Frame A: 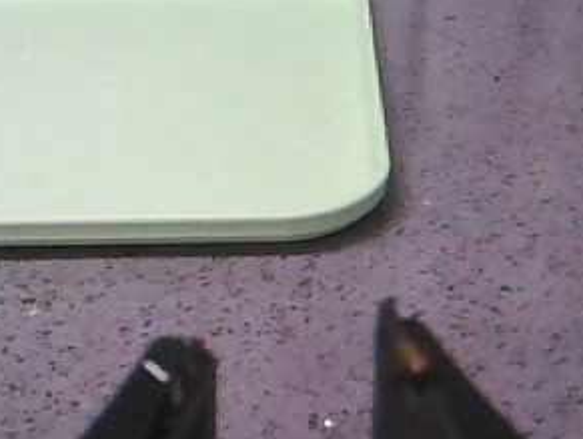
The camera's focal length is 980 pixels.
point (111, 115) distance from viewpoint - 38 cm
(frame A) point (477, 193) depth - 33 cm
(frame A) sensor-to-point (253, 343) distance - 26 cm
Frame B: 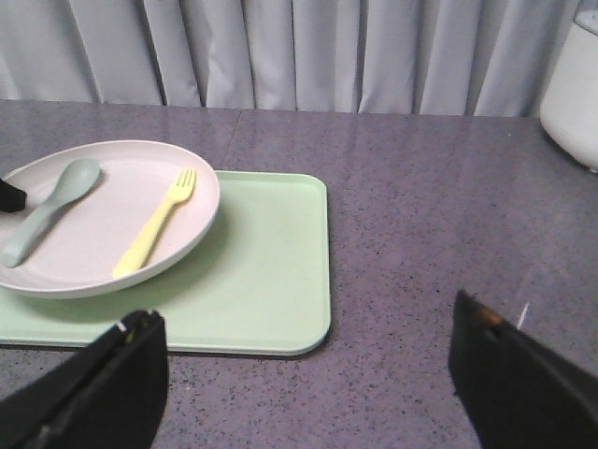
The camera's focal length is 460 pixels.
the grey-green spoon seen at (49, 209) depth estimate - 49 cm
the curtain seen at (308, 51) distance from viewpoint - 69 cm
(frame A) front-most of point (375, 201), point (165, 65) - Point (375, 201)
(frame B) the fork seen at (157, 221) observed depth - 48 cm
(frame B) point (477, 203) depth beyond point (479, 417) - 44 cm
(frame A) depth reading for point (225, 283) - 29 cm
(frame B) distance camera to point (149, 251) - 45 cm
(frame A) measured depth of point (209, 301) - 28 cm
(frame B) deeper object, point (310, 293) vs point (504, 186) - Point (504, 186)
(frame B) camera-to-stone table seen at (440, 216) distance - 51 cm
